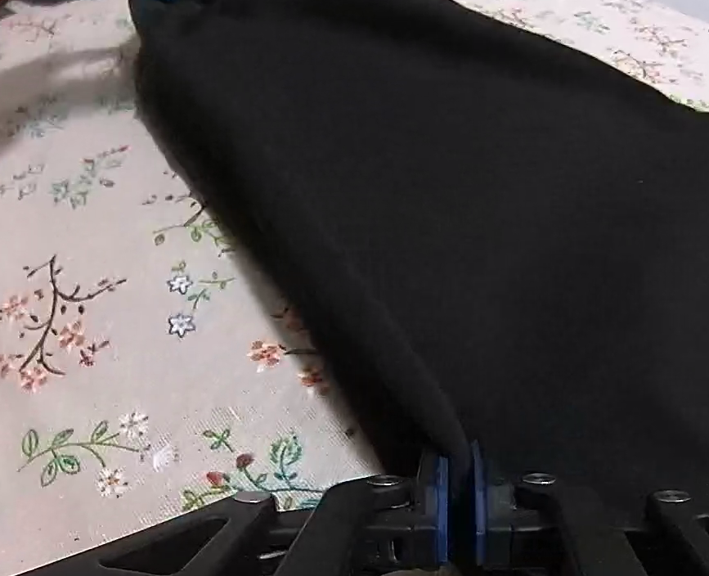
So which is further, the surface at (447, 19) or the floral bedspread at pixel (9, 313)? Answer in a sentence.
Of the pair the surface at (447, 19) and the floral bedspread at pixel (9, 313), the one farther out is the surface at (447, 19).
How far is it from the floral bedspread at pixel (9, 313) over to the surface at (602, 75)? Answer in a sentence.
The actual distance between the floral bedspread at pixel (9, 313) and the surface at (602, 75) is close to 0.270 meters.
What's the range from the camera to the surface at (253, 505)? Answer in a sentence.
The distance from the camera to the surface at (253, 505) is 0.088 meters.
